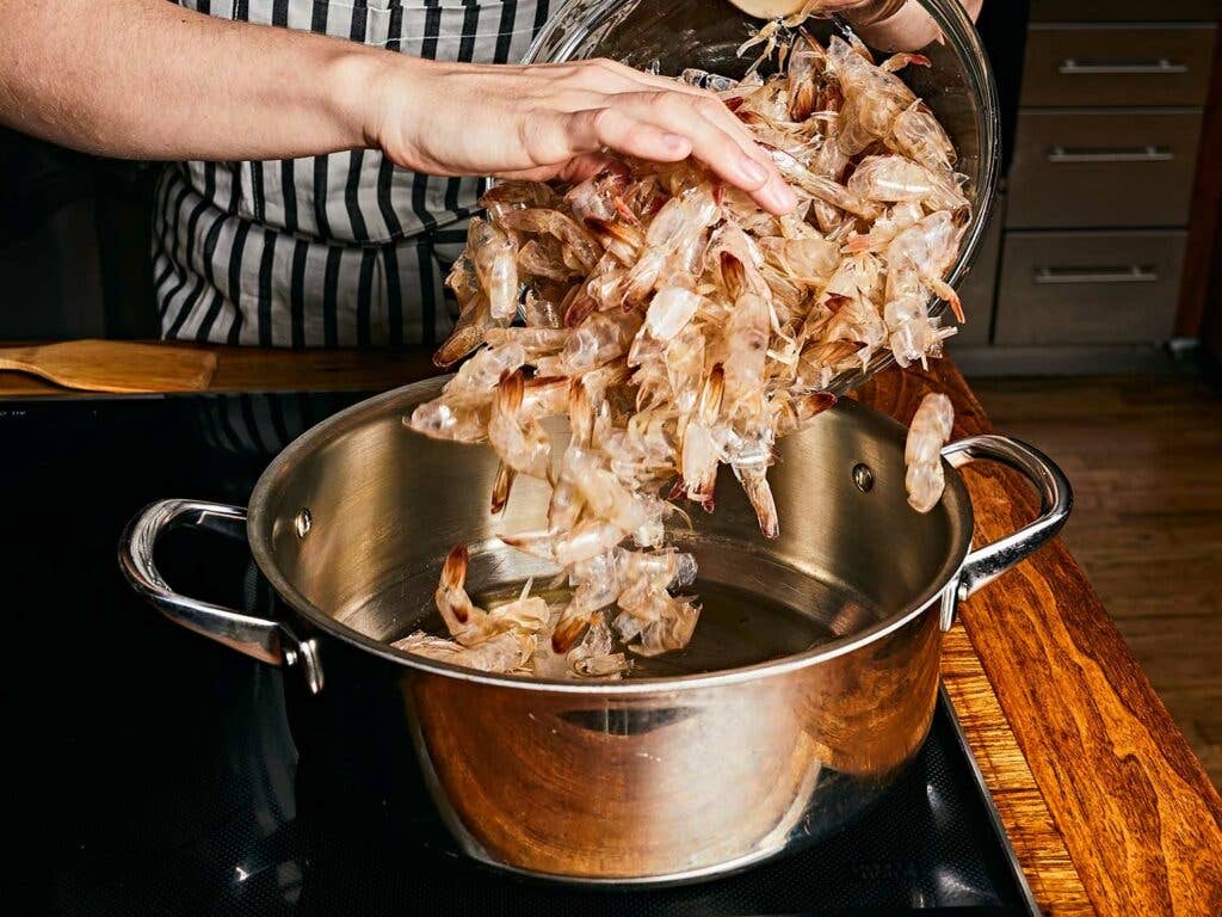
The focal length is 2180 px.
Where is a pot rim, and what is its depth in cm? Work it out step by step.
Position in the image: (530, 683)
Opposite edges: (247, 537), (926, 610)
Apparent size = √((926 - 247)² + (610 - 537)²) = 683 px
Real size ≈ 24.9 cm
Distance = focal length · real size / apparent size = 2180 · 24.9 / 683 = 79.5 cm
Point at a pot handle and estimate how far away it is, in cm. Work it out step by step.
Position in the image: (199, 610)
Opposite edges: (136, 517), (316, 691)
Apparent size = √((316 - 136)² + (691 - 517)²) = 250 px
Real size ≈ 9.4 cm
Distance = focal length · real size / apparent size = 2180 · 9.4 / 250 = 82.0 cm
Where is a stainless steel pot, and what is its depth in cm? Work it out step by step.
Position in the image: (648, 725)
Opposite edges: (135, 586), (933, 659)
Apparent size = √((933 - 135)² + (659 - 586)²) = 801 px
Real size ≈ 29.5 cm
Distance = focal length · real size / apparent size = 2180 · 29.5 / 801 = 80.3 cm
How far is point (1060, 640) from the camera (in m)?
0.927
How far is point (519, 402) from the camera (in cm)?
83.1
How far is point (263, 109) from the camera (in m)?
0.946
